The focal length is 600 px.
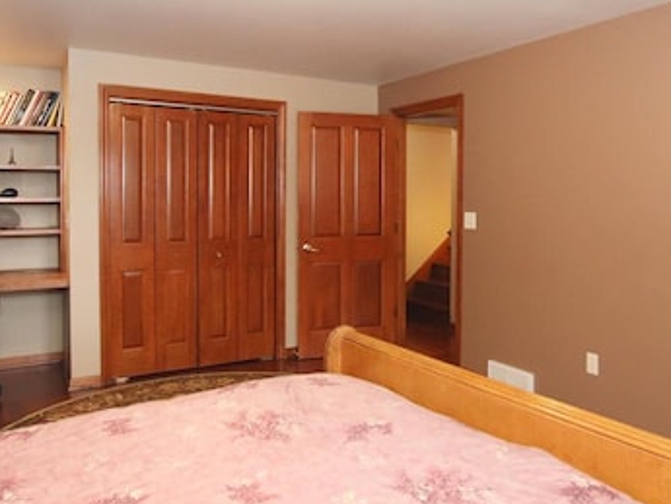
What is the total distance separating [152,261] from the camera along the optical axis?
172 inches

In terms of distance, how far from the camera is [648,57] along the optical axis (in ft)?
9.34

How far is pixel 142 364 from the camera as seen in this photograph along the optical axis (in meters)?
4.38

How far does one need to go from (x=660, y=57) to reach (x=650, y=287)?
1.14 metres

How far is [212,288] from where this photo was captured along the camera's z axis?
15.1 feet

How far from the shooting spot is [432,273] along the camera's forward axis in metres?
6.86

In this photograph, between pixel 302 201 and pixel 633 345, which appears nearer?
pixel 633 345

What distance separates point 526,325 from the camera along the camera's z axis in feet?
11.9

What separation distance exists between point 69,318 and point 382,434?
345 cm

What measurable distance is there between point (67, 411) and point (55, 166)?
186 cm

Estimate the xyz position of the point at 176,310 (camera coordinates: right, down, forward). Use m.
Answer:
(-1.12, 0.42, 4.49)

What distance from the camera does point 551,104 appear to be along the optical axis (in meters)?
3.40

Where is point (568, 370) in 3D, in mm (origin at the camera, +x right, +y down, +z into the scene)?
(1349, 683, 3339)

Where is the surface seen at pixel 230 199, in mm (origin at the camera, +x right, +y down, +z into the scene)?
(-764, -394, 4614)

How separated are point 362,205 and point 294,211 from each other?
543 millimetres

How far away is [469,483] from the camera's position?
1186 mm

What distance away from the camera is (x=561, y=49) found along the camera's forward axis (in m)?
3.33

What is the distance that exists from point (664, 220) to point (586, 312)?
27.0 inches

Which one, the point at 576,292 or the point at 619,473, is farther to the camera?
the point at 576,292

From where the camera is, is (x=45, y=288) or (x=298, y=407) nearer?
(x=298, y=407)

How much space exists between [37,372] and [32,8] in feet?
8.49

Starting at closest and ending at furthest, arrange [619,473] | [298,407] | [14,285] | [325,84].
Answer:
[619,473]
[298,407]
[14,285]
[325,84]

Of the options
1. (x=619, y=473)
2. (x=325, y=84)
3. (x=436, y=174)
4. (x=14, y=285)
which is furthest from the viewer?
(x=436, y=174)
